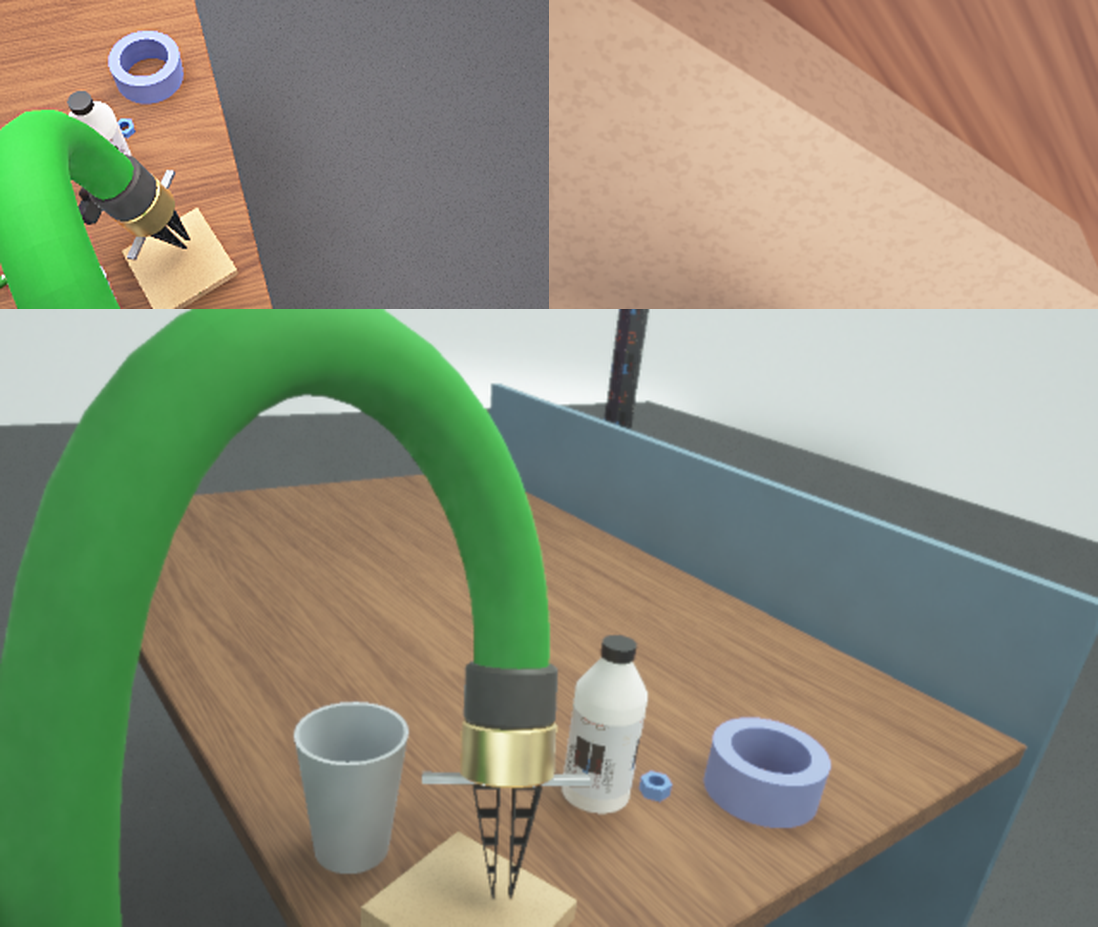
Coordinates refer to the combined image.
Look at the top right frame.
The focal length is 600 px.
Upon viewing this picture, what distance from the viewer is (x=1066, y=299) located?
0.11m

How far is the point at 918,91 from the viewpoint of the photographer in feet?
0.34

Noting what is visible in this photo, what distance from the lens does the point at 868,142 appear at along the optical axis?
8.6 centimetres

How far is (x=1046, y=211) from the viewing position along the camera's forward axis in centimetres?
11.9

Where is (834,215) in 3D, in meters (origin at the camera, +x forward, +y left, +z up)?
(0.093, -0.002, -0.009)

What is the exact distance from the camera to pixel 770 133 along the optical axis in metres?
0.08

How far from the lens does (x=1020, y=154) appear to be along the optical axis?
0.375 ft

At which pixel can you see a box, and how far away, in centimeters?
(665, 192), 8.8 centimeters

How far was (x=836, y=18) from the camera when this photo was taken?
0.302ft

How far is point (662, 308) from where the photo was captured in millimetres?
110
